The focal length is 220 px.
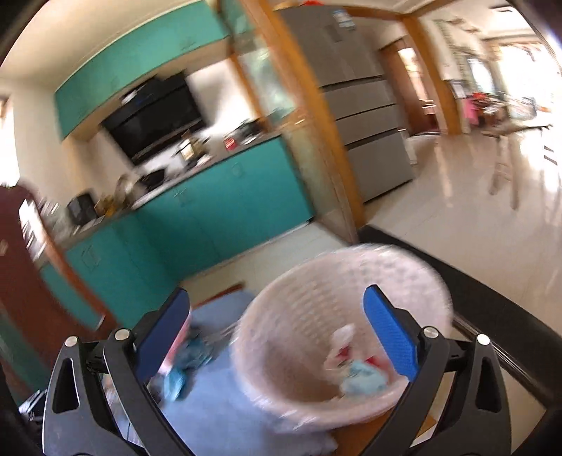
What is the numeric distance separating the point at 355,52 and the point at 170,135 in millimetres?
1785

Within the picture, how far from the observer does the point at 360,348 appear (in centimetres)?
31.9

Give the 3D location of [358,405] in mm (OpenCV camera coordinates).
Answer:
(68, 151, 127)

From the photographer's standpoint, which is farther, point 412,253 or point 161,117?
point 161,117

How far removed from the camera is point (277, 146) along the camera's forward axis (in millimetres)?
1539

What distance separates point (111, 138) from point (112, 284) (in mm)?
1463

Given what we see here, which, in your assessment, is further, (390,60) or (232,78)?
(390,60)

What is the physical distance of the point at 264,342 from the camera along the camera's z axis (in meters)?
0.285

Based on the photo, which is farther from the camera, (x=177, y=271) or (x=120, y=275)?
(x=177, y=271)

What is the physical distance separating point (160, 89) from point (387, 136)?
6.413 feet

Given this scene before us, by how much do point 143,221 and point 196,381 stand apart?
5.016ft

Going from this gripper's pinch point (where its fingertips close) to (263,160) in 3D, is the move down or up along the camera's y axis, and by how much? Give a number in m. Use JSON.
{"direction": "up", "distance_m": 0.533}

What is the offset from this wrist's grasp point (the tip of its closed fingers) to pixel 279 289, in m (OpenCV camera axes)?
(0.001, 0.067, 0.222)

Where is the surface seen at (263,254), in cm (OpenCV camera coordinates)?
(-10.8, 19.9, 162.5)

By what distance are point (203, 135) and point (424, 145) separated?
3.044 metres

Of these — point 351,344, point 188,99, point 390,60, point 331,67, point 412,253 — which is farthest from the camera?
point 390,60

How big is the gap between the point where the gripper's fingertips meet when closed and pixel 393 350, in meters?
0.077

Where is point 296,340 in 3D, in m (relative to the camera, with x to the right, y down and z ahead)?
(0.032, 0.195, 0.337)

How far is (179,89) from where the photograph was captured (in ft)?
4.663

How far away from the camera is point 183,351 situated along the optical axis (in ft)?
0.973

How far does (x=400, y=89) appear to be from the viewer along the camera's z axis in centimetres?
294.3

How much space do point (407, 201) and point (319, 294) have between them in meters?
1.409

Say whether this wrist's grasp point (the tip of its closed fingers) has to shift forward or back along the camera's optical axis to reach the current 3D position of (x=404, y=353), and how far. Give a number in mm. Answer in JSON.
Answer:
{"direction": "back", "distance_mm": 67}

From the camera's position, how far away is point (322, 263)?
0.372 meters

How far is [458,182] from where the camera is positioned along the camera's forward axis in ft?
4.242

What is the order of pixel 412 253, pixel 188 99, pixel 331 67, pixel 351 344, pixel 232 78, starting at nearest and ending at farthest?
pixel 351 344 < pixel 412 253 < pixel 331 67 < pixel 188 99 < pixel 232 78

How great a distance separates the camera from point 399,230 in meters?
1.158
